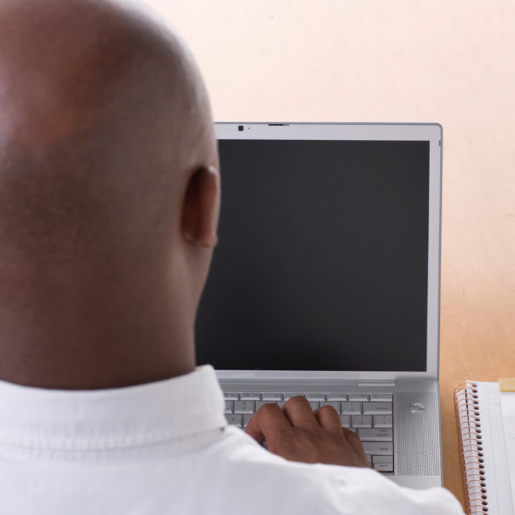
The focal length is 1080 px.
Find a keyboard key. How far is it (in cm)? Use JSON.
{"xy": [375, 435], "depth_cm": 92.7}
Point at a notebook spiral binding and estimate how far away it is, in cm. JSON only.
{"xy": [470, 447], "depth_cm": 92.0}
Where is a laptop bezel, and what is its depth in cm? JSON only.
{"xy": [433, 228], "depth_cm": 95.6}
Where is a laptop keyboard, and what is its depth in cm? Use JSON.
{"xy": [348, 410], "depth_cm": 95.0}
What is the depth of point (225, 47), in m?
1.229
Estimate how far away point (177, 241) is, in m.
0.641
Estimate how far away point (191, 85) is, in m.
0.641
